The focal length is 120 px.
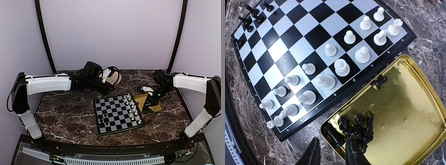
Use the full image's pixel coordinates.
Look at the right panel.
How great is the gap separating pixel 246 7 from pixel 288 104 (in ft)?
0.704

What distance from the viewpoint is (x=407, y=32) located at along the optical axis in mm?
143

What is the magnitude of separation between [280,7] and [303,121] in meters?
0.211

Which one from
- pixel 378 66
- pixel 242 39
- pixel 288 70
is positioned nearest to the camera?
pixel 378 66

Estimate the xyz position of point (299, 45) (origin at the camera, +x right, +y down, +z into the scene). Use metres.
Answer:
(-0.050, -0.058, 0.169)

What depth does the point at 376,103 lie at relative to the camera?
6.40 inches

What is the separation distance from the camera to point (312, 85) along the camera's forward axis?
0.163m

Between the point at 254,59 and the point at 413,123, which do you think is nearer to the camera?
the point at 413,123

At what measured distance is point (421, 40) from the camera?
0.504 ft

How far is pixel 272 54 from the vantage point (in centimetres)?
17.7

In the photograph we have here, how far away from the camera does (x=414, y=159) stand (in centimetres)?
14.4

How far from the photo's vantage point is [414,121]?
0.492 ft

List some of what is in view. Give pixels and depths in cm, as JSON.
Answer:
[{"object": "yellow tray", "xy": [404, 113], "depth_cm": 15.4}]

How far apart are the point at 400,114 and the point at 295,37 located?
202mm

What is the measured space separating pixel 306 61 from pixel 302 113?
2.97 inches

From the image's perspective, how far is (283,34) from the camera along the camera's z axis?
6.89 inches

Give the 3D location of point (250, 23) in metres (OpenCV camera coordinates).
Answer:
(-0.179, -0.129, 0.193)

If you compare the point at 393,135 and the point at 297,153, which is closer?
the point at 393,135
